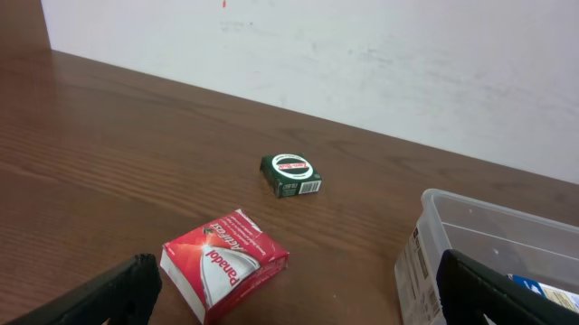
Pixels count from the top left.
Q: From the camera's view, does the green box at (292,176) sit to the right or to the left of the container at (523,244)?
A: left
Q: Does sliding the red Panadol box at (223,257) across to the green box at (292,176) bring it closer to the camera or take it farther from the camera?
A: farther
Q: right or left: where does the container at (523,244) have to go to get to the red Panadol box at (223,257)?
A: left
